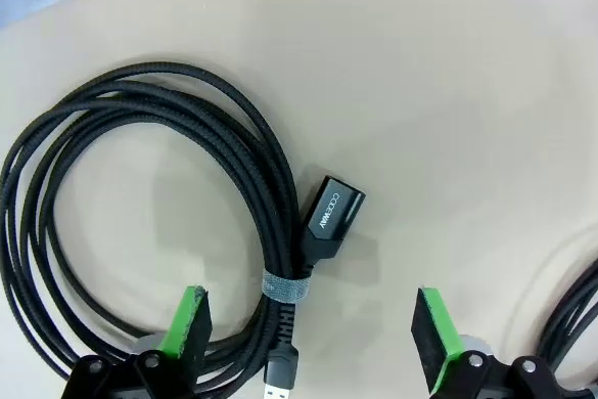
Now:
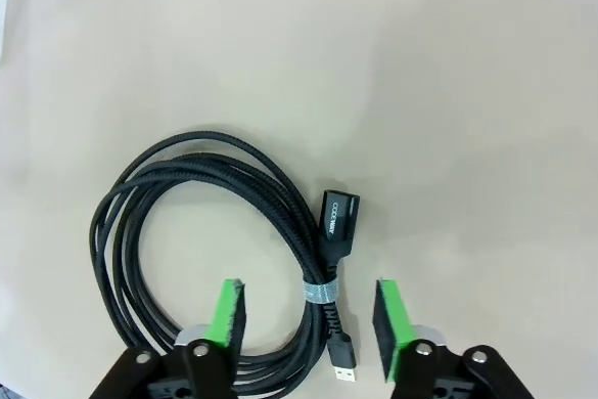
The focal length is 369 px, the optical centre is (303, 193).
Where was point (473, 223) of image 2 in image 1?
out of view
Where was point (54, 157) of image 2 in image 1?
out of view
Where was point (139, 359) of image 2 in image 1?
on the gripper
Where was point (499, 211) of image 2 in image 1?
out of view
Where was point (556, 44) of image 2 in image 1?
out of view
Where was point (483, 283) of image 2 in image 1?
out of view
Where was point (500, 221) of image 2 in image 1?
out of view
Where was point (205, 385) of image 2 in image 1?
on the gripper
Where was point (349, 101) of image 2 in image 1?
out of view
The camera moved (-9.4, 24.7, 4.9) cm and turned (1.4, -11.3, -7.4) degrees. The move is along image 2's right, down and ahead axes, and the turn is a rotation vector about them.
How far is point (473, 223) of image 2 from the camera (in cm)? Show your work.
Match in image 1: out of view, so can't triangulate
Depth ≈ 17.1 cm
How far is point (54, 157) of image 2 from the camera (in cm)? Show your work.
Match in image 1: out of view, so can't triangulate
Depth ≈ 21.8 cm
